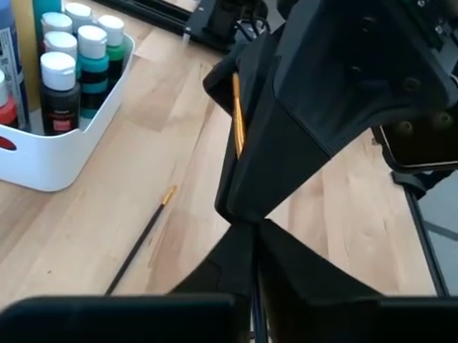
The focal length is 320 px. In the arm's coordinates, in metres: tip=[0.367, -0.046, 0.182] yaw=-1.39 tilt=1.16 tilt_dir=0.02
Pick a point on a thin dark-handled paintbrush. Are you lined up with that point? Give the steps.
Thin dark-handled paintbrush: pixel (171, 191)
Going straight down, the gripper lands: below the picture
Gap right in the picture ~ -0.009 m
Gap up in the picture ~ 0.177 m
Picture right, in the arm's axes = (cos(yaw), sin(yaw)) = (cos(-1.39), sin(-1.39)) = (0.180, -0.984)
Picture up, in the arm's axes = (-sin(yaw), cos(yaw)) = (0.984, 0.180)
Move = gap right * picture right + gap up * picture up = -0.009 * (0.180, -0.984) + 0.177 * (0.984, 0.180) = (0.173, 0.041) m
Goal = tip + move = (0.367, -0.046) + (0.173, 0.041) = (0.540, -0.005) m
Length of the move = sqrt(0.173**2 + 0.041**2) = 0.178 m
Lined up (within 0.02 m)? 0.178 >= 0.02, so no
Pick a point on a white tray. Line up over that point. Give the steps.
White tray: pixel (41, 167)
Going straight down, the gripper lands: below the picture
Gap right in the picture ~ -0.127 m
Gap up in the picture ~ 0.138 m
Picture right, in the arm's axes = (cos(yaw), sin(yaw)) = (cos(-1.39), sin(-1.39)) = (0.180, -0.984)
Picture up, in the arm's axes = (-sin(yaw), cos(yaw)) = (0.984, 0.180)
Move = gap right * picture right + gap up * picture up = -0.127 * (0.180, -0.984) + 0.138 * (0.984, 0.180) = (0.113, 0.150) m
Goal = tip + move = (0.367, -0.046) + (0.113, 0.150) = (0.480, 0.104) m
Length of the move = sqrt(0.113**2 + 0.150**2) = 0.188 m
Lined up before the move (within 0.02 m)? 0.188 >= 0.02, so no
